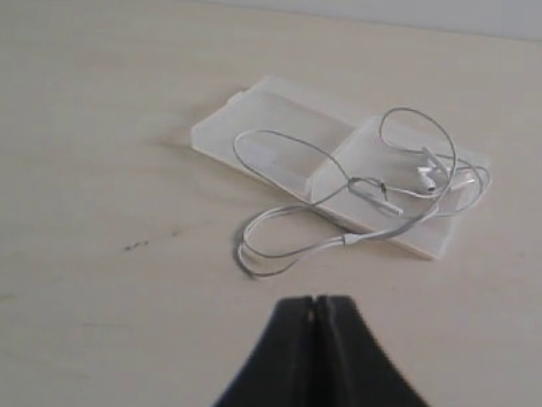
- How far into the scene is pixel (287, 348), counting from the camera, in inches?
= 3.8
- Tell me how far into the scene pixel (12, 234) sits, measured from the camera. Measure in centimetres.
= 37.4
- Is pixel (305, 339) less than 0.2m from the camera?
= yes
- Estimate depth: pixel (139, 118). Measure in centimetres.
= 47.9
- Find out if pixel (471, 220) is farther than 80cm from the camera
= no
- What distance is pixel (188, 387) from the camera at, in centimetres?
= 31.2
